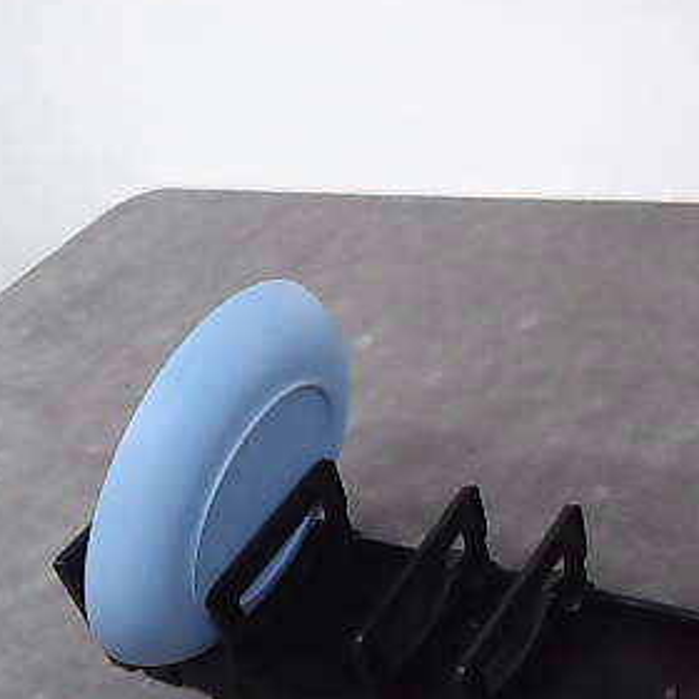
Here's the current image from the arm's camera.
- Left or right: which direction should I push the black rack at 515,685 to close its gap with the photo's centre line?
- Left
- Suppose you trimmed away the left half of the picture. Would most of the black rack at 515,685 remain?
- Yes
